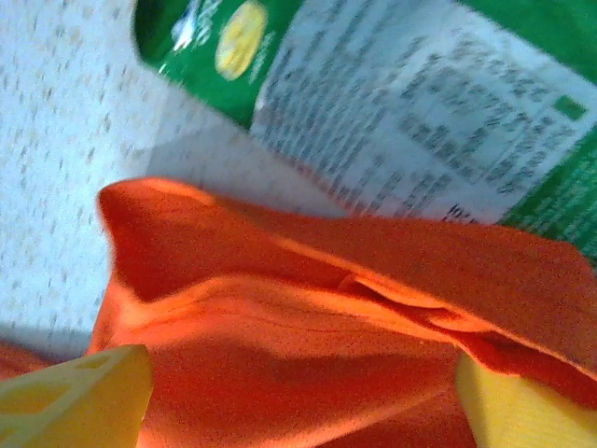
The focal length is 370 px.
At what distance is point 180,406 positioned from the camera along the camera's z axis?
0.348 ft

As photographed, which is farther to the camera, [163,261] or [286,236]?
[163,261]

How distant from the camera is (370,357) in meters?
0.099

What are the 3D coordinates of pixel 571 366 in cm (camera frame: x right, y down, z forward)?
(5.3, 2.7, 7.1)

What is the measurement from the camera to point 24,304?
6.34 inches

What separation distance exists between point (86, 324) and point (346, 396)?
0.363 ft

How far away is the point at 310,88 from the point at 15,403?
8.7 cm

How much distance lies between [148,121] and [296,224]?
70mm

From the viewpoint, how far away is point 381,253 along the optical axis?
0.273 feet

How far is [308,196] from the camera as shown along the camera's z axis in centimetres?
10.6

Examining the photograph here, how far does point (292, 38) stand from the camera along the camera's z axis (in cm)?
8.2

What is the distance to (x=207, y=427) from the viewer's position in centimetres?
10.1

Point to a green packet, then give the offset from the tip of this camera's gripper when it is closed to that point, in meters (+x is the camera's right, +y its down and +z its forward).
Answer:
(392, 84), offset (0.017, -0.063, -0.021)

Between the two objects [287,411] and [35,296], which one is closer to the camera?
[287,411]

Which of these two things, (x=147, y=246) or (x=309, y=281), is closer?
(x=309, y=281)

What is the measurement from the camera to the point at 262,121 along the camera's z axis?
0.094 meters

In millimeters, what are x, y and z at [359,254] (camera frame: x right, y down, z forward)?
(14, 6, 84)

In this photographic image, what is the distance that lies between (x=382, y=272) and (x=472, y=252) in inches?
0.77
